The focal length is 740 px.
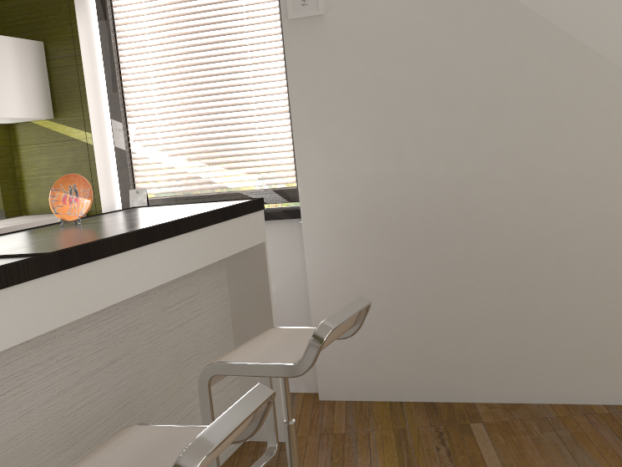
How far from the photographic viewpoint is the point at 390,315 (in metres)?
3.74

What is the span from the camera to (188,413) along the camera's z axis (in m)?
2.98

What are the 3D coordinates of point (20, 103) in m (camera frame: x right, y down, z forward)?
(-1.57, -0.70, 4.04)

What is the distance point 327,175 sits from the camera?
147 inches

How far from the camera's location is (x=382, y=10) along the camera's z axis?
139 inches

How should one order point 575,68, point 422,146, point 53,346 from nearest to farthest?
1. point 53,346
2. point 575,68
3. point 422,146

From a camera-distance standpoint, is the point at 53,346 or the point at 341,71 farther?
the point at 341,71

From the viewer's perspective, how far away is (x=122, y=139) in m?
4.37

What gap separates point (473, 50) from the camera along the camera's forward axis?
3.43 metres

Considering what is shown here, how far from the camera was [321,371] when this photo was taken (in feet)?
12.8

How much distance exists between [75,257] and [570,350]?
2424mm

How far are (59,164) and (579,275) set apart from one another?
9.60 ft

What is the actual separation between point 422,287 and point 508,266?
428 mm

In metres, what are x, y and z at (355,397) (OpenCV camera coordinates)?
(0.23, 0.86, 3.86)

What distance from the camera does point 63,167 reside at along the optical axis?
4341 millimetres

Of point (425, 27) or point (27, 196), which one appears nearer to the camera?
point (425, 27)

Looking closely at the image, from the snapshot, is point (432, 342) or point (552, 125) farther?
point (432, 342)

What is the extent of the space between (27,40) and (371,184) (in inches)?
81.7

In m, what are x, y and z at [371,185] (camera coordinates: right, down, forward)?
(0.30, -0.24, 3.67)

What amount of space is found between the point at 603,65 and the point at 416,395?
181 centimetres

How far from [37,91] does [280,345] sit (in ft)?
8.60

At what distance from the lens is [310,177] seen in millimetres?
3764

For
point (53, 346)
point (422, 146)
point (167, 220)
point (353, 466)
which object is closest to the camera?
point (53, 346)
